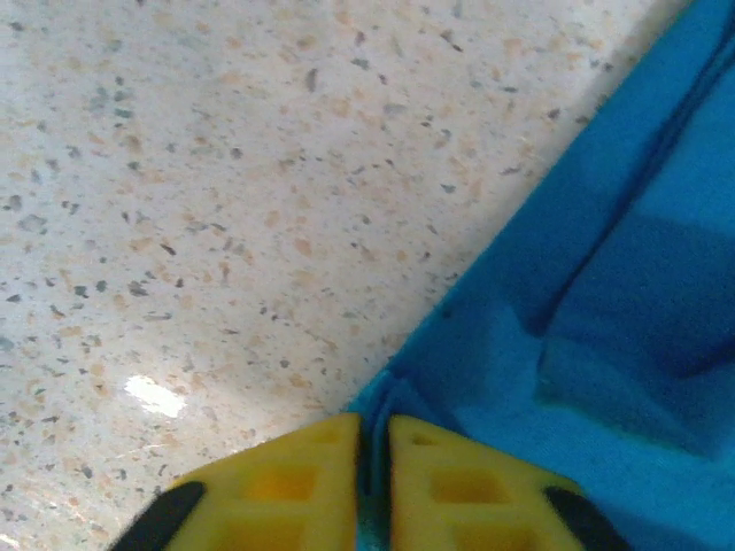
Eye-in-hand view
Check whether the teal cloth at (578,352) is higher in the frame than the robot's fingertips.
Yes.

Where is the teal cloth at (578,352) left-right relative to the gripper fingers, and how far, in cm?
Should be 4.3cm right.

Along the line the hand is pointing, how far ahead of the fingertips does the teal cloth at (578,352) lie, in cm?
Estimated 1.0cm.

